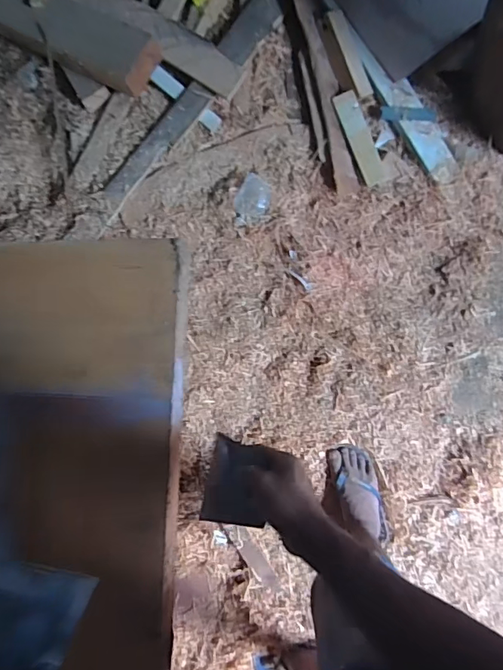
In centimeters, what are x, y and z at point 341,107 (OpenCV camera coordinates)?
(22.8, -57.7, 118.0)

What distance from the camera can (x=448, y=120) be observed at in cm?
124.8

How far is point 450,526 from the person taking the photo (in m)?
1.240

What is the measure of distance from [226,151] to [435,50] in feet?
2.024

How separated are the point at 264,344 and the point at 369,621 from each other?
834 millimetres

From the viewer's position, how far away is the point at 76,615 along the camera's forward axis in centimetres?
37.2

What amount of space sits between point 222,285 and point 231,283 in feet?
0.078

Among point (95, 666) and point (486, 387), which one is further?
point (486, 387)

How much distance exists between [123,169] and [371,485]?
1031 millimetres

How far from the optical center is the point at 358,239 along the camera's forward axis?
1209 mm

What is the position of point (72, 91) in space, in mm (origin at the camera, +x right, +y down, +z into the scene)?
(-472, -643, 1231)

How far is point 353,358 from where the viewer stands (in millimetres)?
1212

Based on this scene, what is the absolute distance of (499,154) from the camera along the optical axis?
1.249 metres

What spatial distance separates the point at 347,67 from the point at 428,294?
2.028 feet

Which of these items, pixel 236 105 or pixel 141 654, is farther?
pixel 236 105

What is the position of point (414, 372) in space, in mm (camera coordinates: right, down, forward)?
(430, 99, 1232)

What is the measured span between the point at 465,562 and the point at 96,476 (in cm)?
111.3

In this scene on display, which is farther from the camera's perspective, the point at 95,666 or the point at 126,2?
the point at 126,2

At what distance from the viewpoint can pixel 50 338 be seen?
62.5 cm

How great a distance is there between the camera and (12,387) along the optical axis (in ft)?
2.100

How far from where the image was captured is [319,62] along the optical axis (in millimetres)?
1180
